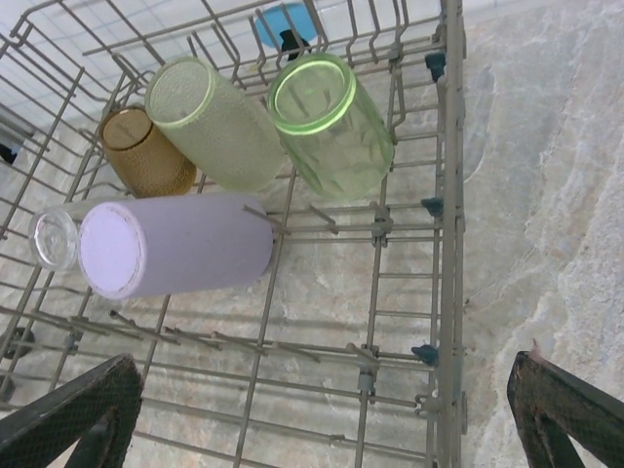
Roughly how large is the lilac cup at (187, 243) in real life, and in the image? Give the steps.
True size ≈ 14.2 cm
Endpoints: (79, 253), (271, 236)
Size in the image = √((271 - 79)² + (253 - 236)²) = 193 px
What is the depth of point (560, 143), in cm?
31.7
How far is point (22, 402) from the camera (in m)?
0.413
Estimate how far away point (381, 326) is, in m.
0.307
